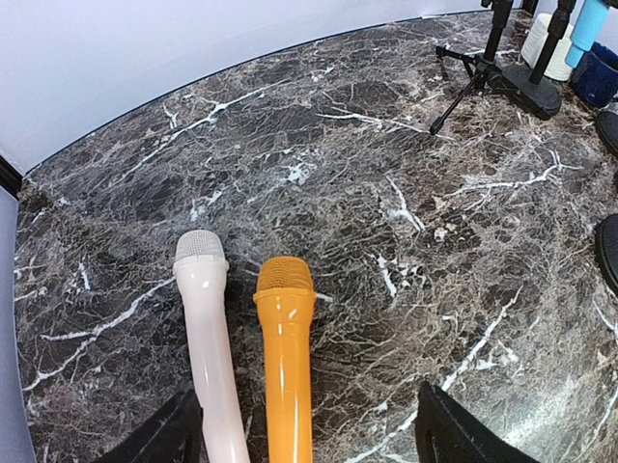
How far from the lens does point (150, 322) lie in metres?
0.286

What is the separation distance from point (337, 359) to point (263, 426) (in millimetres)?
84

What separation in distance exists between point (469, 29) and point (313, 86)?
14.03 inches

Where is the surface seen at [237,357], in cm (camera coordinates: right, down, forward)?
(-5.5, 10.7, 26.6)

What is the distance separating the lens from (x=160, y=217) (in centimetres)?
34.1

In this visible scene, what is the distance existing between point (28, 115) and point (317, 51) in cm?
46.8

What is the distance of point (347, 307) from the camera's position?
10.96 inches

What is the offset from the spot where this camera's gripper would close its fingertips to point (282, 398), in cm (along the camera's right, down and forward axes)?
(-1.6, 6.3, 12.2)

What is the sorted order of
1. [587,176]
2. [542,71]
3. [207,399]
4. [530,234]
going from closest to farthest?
[207,399] → [530,234] → [587,176] → [542,71]

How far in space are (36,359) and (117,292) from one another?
14.1 centimetres

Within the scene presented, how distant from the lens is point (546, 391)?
218mm

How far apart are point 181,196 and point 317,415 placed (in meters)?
0.263

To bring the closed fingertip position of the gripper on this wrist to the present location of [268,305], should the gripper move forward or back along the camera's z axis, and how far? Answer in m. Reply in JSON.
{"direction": "forward", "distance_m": 0.145}

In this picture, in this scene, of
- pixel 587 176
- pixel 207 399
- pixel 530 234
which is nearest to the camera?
pixel 207 399

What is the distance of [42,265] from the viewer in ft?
1.079

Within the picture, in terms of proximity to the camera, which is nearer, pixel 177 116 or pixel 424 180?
pixel 424 180

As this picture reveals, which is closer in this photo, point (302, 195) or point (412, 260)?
point (412, 260)

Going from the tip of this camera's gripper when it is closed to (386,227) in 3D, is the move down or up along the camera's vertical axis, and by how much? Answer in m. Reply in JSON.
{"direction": "up", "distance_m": 0.059}

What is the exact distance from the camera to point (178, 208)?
344mm

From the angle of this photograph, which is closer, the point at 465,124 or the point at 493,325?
the point at 493,325

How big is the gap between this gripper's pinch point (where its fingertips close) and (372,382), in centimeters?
17.7

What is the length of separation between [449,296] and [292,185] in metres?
0.191

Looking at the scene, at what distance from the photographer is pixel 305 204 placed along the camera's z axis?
13.00 inches

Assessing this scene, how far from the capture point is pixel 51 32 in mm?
301

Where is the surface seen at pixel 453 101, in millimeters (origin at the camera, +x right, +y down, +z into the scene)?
(203, -175, 387)

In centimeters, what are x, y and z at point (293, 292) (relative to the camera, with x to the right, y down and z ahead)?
(-0.6, 4.4, 23.9)

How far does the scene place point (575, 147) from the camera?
0.340 meters
